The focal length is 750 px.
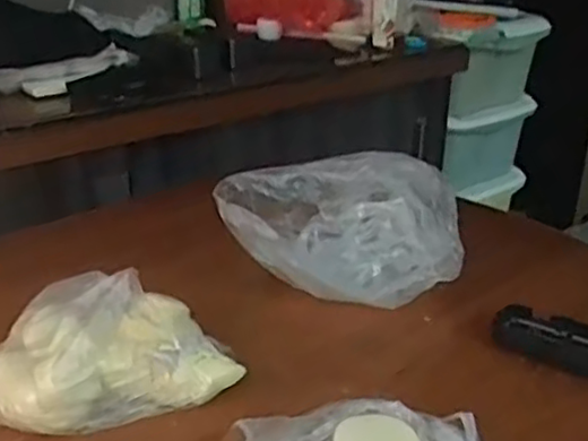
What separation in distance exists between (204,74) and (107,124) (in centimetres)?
18.9

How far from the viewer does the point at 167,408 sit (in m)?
0.582

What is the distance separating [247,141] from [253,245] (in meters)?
0.669

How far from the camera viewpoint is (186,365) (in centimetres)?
57.6

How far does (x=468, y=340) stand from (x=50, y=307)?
37.7 centimetres

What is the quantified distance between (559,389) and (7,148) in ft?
2.337

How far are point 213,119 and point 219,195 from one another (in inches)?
22.14

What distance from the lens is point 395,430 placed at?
0.536 m

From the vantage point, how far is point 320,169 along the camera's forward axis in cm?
72.1

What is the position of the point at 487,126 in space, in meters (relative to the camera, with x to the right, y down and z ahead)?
(0.443, -0.216, 1.693)

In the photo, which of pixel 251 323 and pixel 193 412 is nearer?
pixel 193 412

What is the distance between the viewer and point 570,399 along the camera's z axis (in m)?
0.611

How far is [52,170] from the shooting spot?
993mm

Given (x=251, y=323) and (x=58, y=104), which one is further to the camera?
(x=58, y=104)

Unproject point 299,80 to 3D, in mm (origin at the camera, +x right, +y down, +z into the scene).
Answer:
(9, -251, 1346)

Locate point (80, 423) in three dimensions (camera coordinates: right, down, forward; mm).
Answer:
(-158, 151, 559)

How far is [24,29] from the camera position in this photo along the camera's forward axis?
111.7 centimetres

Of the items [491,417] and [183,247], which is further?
[183,247]

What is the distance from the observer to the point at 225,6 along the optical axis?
1.410 meters

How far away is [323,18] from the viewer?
1.330 m

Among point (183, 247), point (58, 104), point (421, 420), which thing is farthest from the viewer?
point (58, 104)

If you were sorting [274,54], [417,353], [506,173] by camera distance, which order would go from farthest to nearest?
[506,173] > [274,54] > [417,353]

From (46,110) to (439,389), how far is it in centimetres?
67.6
